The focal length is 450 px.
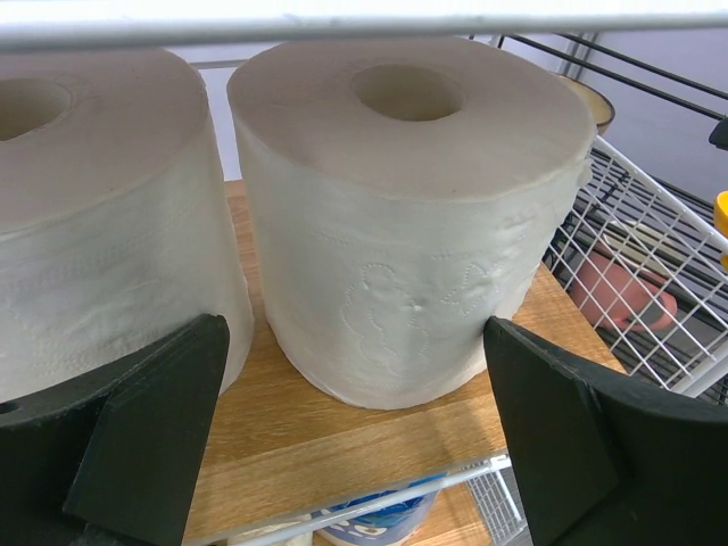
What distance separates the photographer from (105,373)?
0.313 feet

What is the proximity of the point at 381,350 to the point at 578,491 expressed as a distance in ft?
0.224

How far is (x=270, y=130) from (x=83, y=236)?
4.8cm

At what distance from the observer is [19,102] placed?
0.411 feet

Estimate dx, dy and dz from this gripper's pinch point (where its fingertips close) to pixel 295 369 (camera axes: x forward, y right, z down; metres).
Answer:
(0.031, -0.025, 0.020)

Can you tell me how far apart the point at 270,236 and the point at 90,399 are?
0.213ft

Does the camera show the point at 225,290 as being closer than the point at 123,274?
No

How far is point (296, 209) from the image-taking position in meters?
0.112

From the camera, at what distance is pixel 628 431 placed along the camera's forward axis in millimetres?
71

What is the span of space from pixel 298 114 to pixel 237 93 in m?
0.020

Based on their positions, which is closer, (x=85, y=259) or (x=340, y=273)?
(x=85, y=259)

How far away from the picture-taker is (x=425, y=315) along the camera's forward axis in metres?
0.129

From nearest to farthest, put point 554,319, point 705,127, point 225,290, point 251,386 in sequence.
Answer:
point 225,290 < point 251,386 < point 554,319 < point 705,127

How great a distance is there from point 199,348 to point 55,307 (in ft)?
0.122

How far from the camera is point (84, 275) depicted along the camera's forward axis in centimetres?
10.0

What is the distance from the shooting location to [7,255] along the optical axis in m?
0.086

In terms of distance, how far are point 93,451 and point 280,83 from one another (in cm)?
10.0

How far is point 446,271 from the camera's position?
11.5 cm

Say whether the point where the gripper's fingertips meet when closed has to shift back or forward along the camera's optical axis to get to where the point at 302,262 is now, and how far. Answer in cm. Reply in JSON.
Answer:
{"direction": "back", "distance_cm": 2.5}

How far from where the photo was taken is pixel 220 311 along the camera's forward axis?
151 mm

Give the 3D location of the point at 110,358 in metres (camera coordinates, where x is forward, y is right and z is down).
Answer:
(0.121, -0.070, 0.023)

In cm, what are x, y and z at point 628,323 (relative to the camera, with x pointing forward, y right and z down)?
(48.1, 28.6, 5.2)

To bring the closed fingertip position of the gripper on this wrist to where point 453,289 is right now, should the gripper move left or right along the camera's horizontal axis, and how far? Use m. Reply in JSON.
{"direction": "right", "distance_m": 0.027}

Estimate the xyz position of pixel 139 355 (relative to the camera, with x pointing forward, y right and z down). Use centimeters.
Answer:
(10.7, -5.4, 1.9)

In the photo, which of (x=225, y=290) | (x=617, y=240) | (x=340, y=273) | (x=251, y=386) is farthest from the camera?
(x=617, y=240)

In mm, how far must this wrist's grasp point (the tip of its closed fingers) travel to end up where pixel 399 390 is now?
30

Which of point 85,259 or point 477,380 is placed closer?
point 85,259
